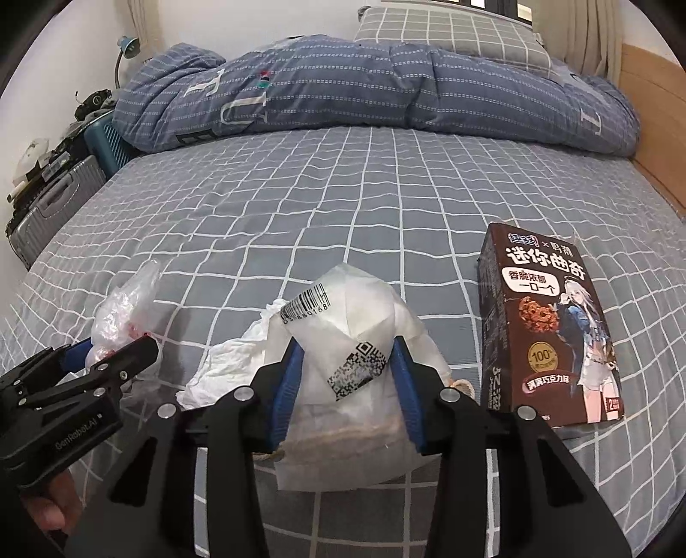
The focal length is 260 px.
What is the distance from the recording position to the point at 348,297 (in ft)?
0.390

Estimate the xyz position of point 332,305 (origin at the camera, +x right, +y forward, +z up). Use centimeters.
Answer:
(-0.8, 11.8, -1.1)

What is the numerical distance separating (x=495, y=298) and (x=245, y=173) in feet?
1.387

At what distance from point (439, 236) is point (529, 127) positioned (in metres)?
0.536

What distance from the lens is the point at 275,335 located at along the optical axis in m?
0.112

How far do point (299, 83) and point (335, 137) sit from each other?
6.67 inches

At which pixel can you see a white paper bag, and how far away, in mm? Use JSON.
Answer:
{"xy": [343, 343], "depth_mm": 106}

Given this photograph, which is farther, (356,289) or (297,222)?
(297,222)

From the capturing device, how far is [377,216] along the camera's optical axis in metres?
0.278

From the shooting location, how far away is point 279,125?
22.13 inches

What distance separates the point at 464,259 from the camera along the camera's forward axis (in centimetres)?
22.3

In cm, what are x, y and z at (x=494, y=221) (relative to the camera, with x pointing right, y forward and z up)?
(16.8, 26.7, 6.7)

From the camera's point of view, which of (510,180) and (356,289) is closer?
(356,289)

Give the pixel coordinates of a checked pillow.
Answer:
[450,30]

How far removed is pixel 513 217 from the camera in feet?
0.902

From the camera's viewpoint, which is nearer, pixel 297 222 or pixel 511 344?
pixel 511 344

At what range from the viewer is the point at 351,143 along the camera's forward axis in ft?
1.545

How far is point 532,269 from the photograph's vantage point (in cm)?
14.4

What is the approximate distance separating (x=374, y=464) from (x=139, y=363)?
139 millimetres

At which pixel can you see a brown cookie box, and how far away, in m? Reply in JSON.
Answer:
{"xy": [553, 326], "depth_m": 0.116}
